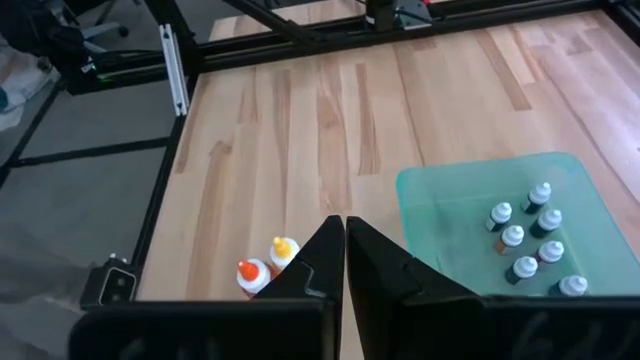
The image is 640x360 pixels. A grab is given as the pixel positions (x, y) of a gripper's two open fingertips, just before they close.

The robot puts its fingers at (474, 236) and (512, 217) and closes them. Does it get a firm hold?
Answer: No

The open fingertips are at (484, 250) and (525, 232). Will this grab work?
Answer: Yes

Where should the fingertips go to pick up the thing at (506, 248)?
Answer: [[489, 250], [526, 241]]

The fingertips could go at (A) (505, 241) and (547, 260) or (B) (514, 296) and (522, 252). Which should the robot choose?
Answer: B

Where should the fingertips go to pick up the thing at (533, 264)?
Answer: [[501, 259], [535, 288]]

